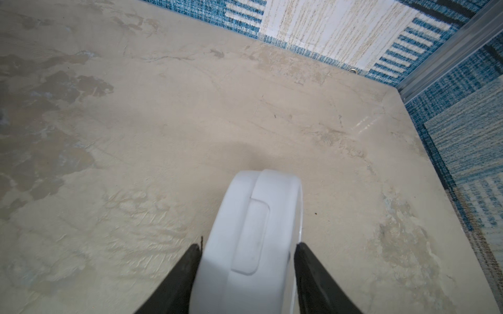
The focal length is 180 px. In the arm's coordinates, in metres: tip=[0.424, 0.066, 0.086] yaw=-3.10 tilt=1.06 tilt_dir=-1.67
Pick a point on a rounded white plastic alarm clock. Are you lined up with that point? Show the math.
Rounded white plastic alarm clock: at (253, 217)
Going straight down, the gripper lands at: (249, 255)
Error right in the image ≈ -0.002 m
Error up in the image ≈ 0.014 m
Image right, in the arm's axes = (cos(yaw), sin(yaw)) = (cos(-3.10), sin(-3.10)) = (-0.999, -0.042)
Image up, in the arm's axes = (-sin(yaw), cos(yaw)) = (0.042, -0.999)
Move = error right · image right + error up · image up = -0.002 · (-0.999, -0.042) + 0.014 · (0.042, -0.999) = (0.003, -0.014) m
New position = tip + move = (0.424, 0.066) + (0.003, -0.014) = (0.427, 0.052) m
Distance to move = √(0.003² + (-0.014)²) = 0.014 m
Lined up (within 0.02 m)? 0.014 < 0.02, so yes
